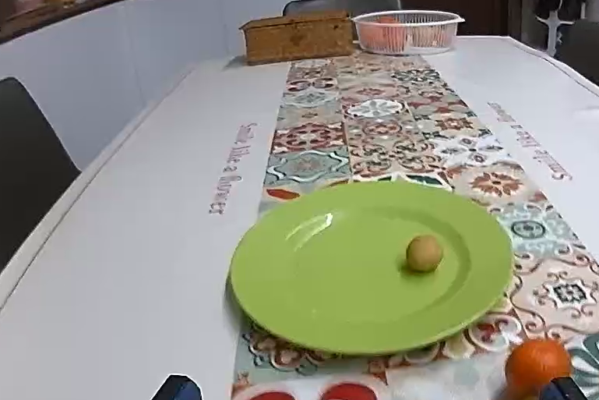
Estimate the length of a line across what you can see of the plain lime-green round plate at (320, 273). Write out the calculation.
Real span ≈ 21.4 cm
Edge pixels: (230, 268), (511, 268)
Span in the image = 511 - 230 = 281 px
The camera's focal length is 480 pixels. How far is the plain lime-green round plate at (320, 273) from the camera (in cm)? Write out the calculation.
Distance from the camera = focal length * real span / span in the image = 480 * 21.4 / 281 = 36.6 cm
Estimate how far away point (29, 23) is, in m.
1.031
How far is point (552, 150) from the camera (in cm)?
56.2
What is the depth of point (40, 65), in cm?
108.8
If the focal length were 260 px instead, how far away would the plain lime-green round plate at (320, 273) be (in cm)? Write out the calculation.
Distance from the camera = focal length * real span / span in the image = 260 * 21.4 / 281 = 19.8 cm
